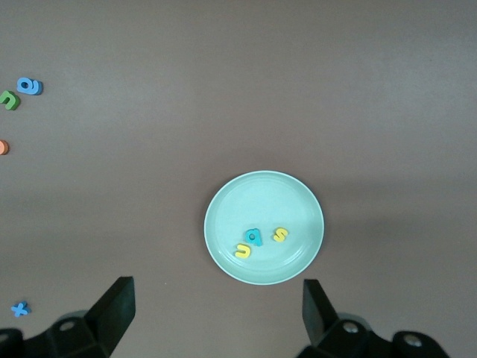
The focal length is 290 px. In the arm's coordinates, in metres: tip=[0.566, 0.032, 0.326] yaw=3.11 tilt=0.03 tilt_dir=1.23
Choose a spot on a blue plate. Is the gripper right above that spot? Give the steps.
Blue plate: pixel (265, 201)
Where the gripper would land: (233, 188)
Error right in the picture ≈ 0.054 m
Error up in the picture ≈ -0.023 m
Picture right, in the arm's axes = (cos(yaw), sin(yaw)) = (cos(3.11), sin(3.11)) = (-1.000, 0.032)
Picture up, in the arm's axes = (-sin(yaw), cos(yaw)) = (-0.032, -1.000)
Move = error right × picture right + error up × picture up = 0.054 × (-1.000, 0.032) + (-0.023) × (-0.032, -1.000) = (-0.053, 0.025) m
Target = tip + move = (0.566, 0.032) + (-0.053, 0.025) = (0.513, 0.057) m
Length of the move = √((-0.053)² + 0.025²) = 0.059 m
Lined up (within 0.02 m)? 0.059 ≥ 0.02, so no
